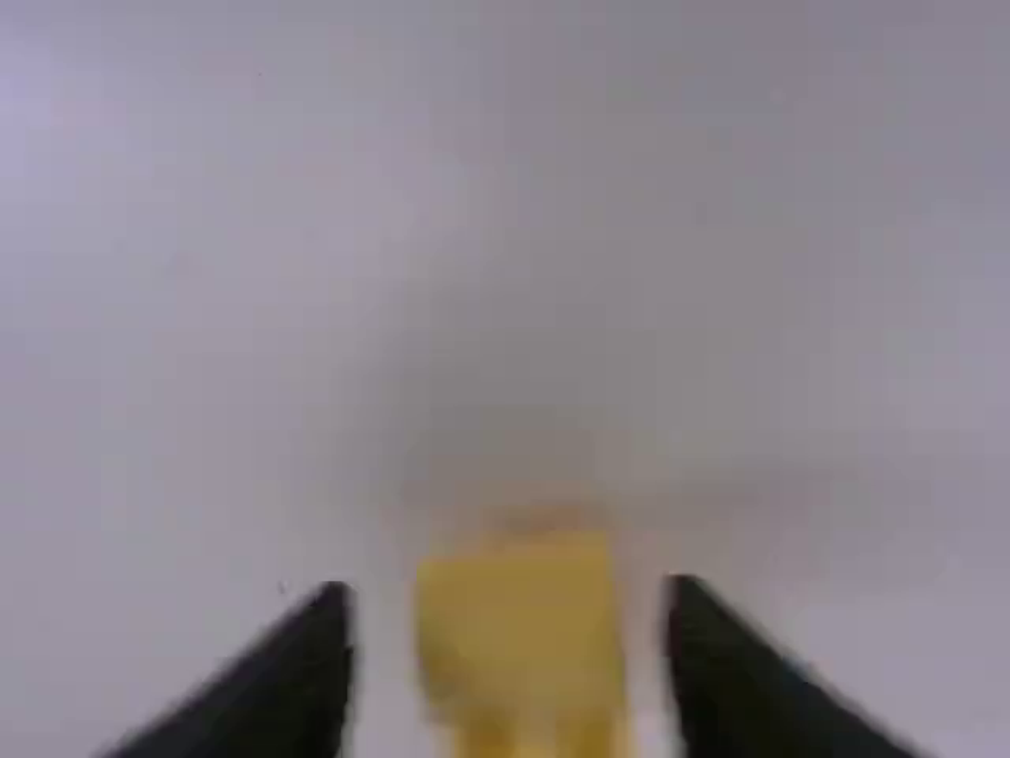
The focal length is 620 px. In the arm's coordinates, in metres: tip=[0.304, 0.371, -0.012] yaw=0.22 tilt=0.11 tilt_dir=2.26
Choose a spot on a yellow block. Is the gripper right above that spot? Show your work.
Yellow block: at (521, 624)
Where the gripper would land: (511, 613)
Error right in the image ≈ 0.002 m
Error up in the image ≈ 0.003 m
Image right, in the arm's axes = (cos(yaw), sin(yaw)) = (cos(0.22), sin(0.22)) = (0.976, 0.218)
Image up, in the arm's axes = (-sin(yaw), cos(yaw)) = (-0.218, 0.976)
Move = error right × image right + error up × image up = 0.002 × (0.976, 0.218) + 0.003 × (-0.218, 0.976) = (0.001, 0.003) m
Target = tip + move = (0.304, 0.371) + (0.001, 0.003) = (0.305, 0.374) m
Distance to move = √(0.001² + 0.003²) = 0.003 m
Lined up (within 0.02 m)? 0.003 < 0.02, so yes
